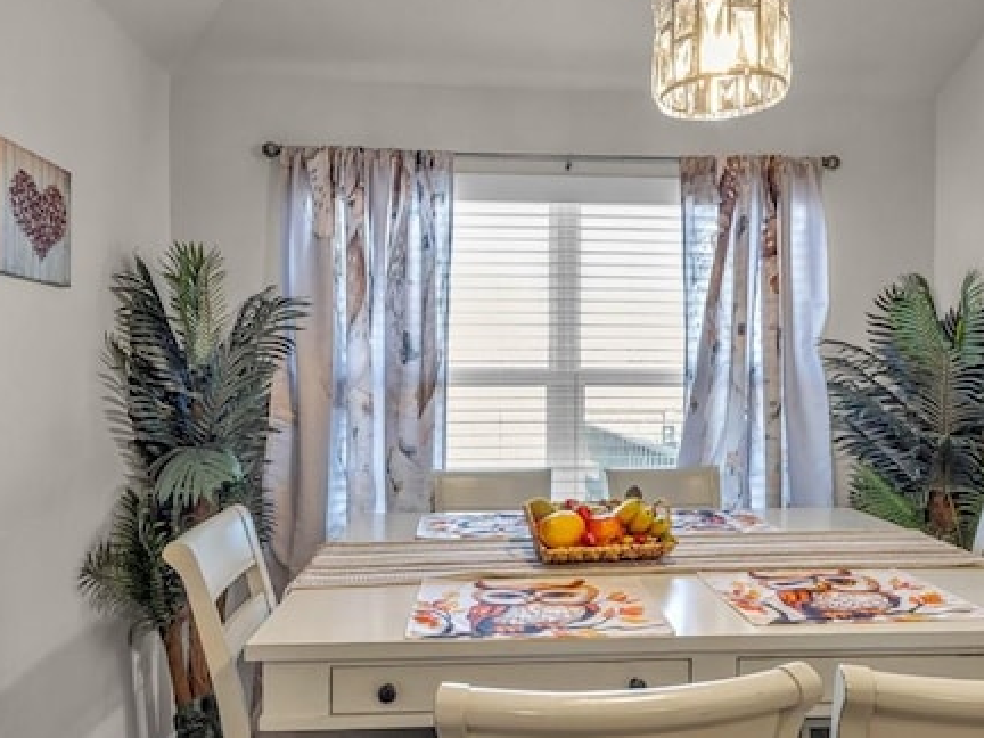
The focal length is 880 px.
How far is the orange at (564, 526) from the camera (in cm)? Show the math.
Edges: (537, 528), (585, 528)
True size ≈ 9.6 cm
Size in the image = 585 - 537 = 48 px
Distance from the camera = focal length · true size / size in the image = 880 · 9.6 / 48 = 176.0 cm
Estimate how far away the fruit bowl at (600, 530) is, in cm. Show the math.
Edges: (528, 531), (673, 530)
True size ≈ 29.7 cm
Size in the image = √((673 - 528)² + (531 - 530)²) = 145 px
Distance from the camera = focal length · true size / size in the image = 880 · 29.7 / 145 = 180.2 cm
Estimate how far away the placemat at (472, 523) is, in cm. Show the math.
Edges: (416, 527), (527, 527)
True size ≈ 27.5 cm
Size in the image = 527 - 416 = 111 px
Distance from the camera = focal length · true size / size in the image = 880 · 27.5 / 111 = 218.0 cm
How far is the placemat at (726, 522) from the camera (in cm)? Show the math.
Edges: (672, 521), (768, 522)
True size ≈ 25.4 cm
Size in the image = √((768 - 672)² + (522 - 521)²) = 96 px
Distance from the camera = focal length · true size / size in the image = 880 · 25.4 / 96 = 232.8 cm
